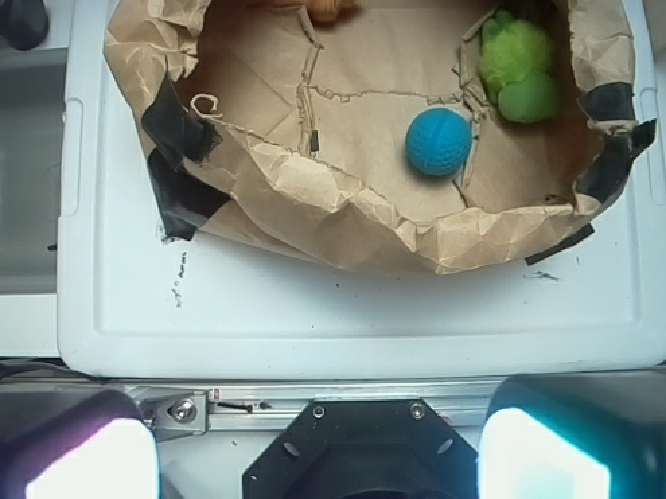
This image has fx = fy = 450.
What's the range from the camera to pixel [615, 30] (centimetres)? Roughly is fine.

21

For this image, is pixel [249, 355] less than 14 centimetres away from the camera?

No

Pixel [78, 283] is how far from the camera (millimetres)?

282

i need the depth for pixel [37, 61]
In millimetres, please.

327

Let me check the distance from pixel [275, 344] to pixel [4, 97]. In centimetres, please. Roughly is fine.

30

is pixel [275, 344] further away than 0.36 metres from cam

No

